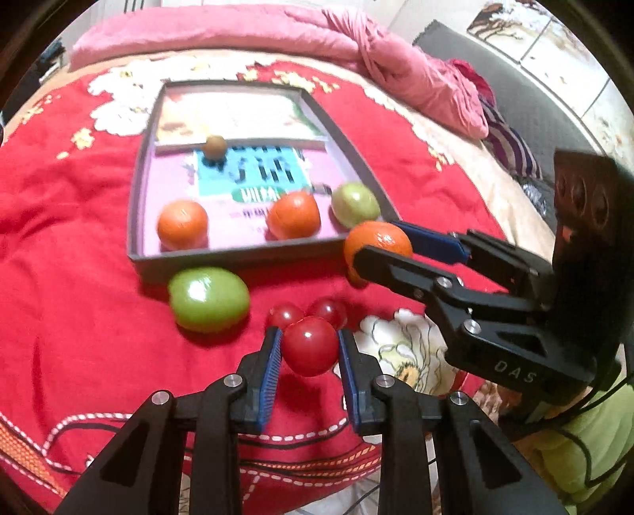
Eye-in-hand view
- If the green fruit at (208, 299) were nudged slightly to the right from the camera's view, would the green fruit at (208, 299) and the red tomato at (309, 342) end up further apart or closer together?
- closer together
- If this image were displayed normally, would the green fruit at (208, 299) show up on the right or left half?
- left
